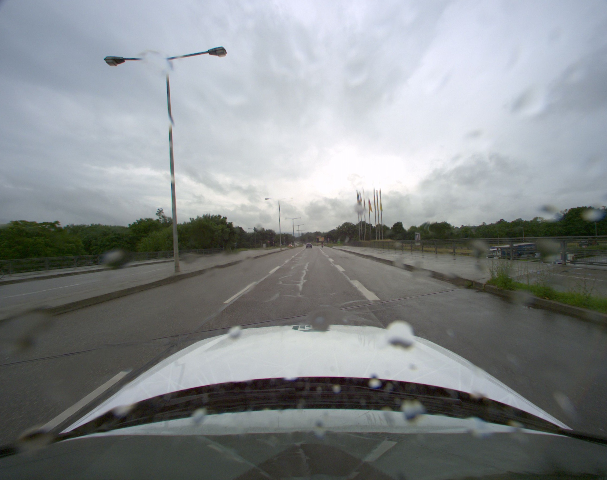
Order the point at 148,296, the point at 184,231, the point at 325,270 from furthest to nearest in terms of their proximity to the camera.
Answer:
the point at 184,231 → the point at 325,270 → the point at 148,296

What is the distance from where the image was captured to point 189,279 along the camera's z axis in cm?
936

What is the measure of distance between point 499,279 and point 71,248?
80.7m

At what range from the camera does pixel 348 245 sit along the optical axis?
2399 inches

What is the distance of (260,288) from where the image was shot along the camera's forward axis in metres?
7.24

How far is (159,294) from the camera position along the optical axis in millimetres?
6707

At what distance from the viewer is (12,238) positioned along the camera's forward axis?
177ft

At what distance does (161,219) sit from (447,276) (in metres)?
72.6

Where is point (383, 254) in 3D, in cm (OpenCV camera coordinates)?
(652, 131, 1947)

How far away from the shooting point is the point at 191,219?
55.1m

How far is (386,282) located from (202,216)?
2311 inches

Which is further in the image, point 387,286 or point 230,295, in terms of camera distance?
point 387,286

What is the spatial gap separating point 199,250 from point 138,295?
140 ft

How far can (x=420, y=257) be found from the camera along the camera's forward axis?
1437cm

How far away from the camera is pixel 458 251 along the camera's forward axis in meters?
14.6

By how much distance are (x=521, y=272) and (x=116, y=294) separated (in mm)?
10804

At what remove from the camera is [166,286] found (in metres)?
8.03

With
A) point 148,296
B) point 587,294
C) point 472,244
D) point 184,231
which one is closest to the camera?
point 587,294

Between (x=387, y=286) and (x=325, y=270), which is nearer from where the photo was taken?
(x=387, y=286)

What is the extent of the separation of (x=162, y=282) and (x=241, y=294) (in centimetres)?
423

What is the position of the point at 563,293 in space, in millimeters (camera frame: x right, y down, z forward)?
(5284, 1121, 4691)

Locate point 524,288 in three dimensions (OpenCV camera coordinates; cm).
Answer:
(524, 118, 548)
